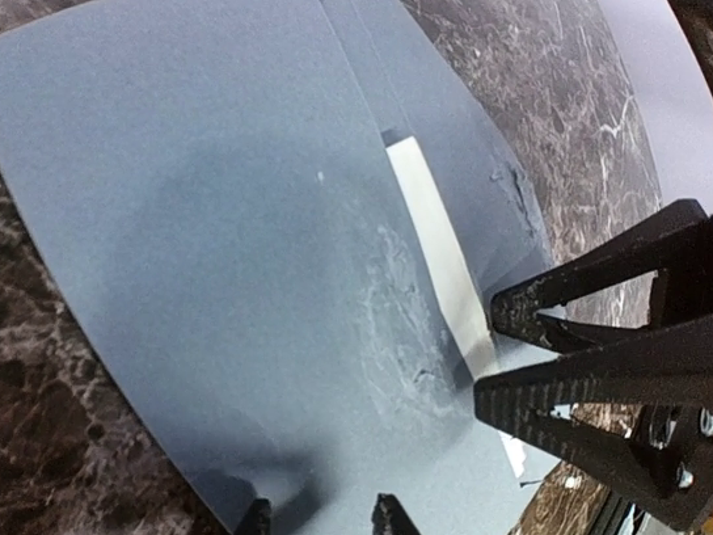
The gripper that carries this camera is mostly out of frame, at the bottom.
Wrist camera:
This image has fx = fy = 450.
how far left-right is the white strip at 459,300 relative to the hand 4.3 centimeters to the right
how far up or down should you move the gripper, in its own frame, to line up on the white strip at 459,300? 2.4 centimeters up
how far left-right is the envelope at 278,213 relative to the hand 1.1 centimeters to the left
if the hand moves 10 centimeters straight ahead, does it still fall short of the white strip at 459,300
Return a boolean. false
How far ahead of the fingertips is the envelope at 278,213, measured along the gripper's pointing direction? 3.8 centimeters
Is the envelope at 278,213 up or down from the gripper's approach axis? up
